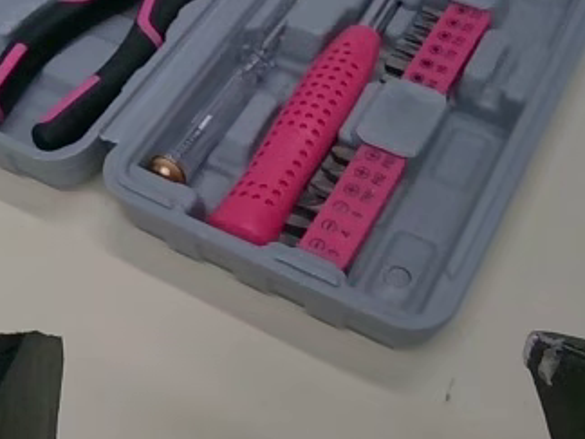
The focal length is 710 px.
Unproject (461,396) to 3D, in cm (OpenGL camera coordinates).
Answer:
(4.9, -5.1, -20.7)

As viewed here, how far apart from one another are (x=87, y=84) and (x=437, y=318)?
14.0 cm

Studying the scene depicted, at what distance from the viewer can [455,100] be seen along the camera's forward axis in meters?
0.259

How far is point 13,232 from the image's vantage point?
0.232 m

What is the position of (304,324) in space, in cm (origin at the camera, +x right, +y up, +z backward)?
(0.3, -3.2, -21.8)

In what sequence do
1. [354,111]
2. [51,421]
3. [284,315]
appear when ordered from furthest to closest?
[354,111] → [284,315] → [51,421]

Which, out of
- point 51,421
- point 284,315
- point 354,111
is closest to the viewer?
point 51,421

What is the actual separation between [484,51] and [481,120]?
25 mm

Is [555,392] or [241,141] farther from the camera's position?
[241,141]

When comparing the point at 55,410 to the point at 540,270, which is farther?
the point at 540,270

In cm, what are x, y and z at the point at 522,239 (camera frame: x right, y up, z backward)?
(7.4, -0.7, -23.8)

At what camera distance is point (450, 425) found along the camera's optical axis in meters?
0.202

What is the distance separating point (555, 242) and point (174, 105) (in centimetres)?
13.2

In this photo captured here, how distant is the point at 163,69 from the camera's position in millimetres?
253

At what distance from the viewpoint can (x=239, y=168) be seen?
0.239 meters

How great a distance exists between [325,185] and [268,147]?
0.074 feet

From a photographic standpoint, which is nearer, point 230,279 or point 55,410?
point 55,410

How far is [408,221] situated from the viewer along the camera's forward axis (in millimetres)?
231

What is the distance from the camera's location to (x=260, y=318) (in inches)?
8.61

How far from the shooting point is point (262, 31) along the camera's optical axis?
27.2 cm

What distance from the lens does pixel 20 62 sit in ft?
0.831
